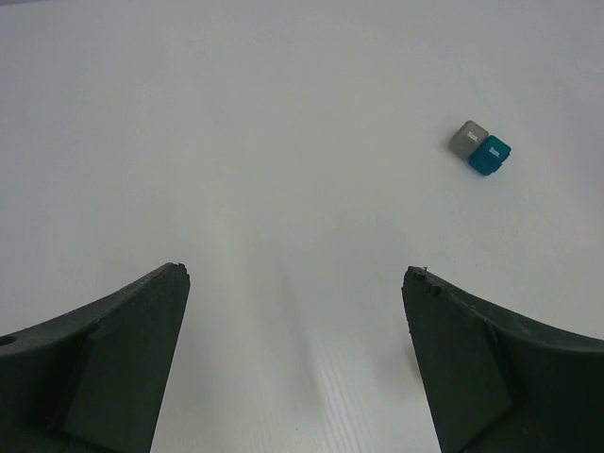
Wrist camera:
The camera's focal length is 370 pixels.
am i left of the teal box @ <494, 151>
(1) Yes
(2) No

(1) Yes

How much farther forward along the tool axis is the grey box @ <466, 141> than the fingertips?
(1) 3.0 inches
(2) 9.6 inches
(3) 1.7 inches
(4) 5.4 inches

(2) 9.6 inches

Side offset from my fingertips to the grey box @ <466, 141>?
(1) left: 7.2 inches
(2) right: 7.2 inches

(2) right: 7.2 inches

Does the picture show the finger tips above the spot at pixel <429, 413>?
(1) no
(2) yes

(2) yes

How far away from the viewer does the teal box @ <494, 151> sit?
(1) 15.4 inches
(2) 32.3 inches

(1) 15.4 inches

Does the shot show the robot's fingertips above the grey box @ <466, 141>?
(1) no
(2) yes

(1) no

